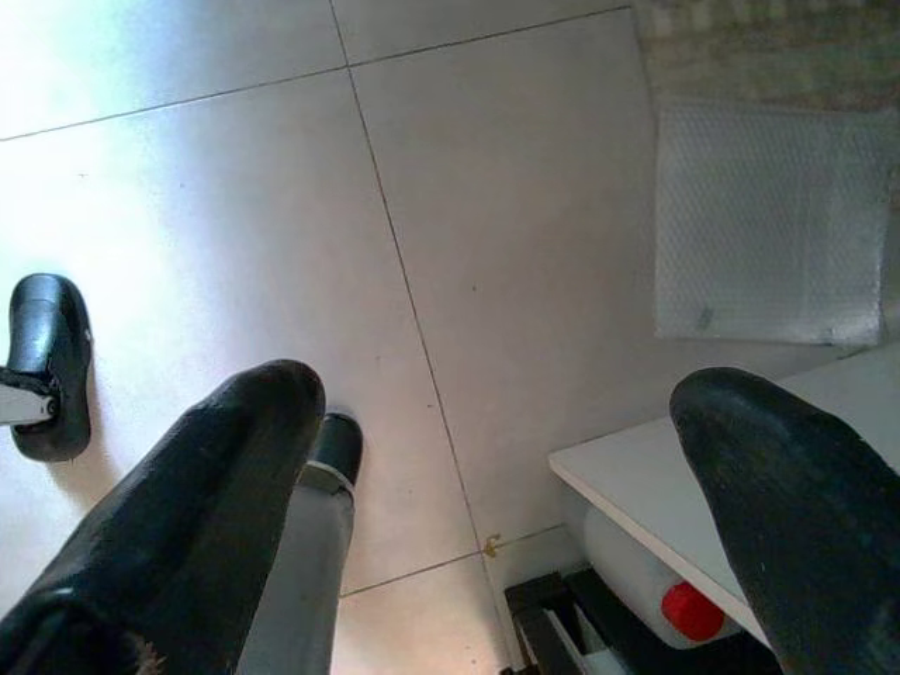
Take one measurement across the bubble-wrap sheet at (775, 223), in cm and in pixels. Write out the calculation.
Actual size ≈ 26.9 cm
Opposite edges: (770, 340), (780, 111)
Size in pixels = √((780 - 770)² + (340 - 111)²) = 229 px
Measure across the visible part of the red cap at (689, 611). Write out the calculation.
Actual size ≈ 4.7 cm
Opposite edges: (667, 593), (716, 634)
Size in pixels = √((716 - 667)² + (634 - 593)²) = 64 px
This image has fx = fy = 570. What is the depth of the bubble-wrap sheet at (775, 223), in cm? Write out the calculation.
Depth = focal length · actual size / size in pixels = 570 · 26.9 / 229 = 67.0 cm
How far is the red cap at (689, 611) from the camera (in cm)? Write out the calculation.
Depth = focal length · actual size / size in pixels = 570 · 4.7 / 64 = 41.9 cm
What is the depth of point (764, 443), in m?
0.077
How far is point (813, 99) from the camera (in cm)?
66.0
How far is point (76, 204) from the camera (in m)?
0.575
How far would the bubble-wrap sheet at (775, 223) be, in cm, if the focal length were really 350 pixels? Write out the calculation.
Depth = focal length · actual size / size in pixels = 350 · 26.9 / 229 = 41.1 cm
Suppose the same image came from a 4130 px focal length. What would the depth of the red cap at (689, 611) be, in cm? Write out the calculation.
Depth = focal length · actual size / size in pixels = 4130 · 4.7 / 64 = 303.3 cm
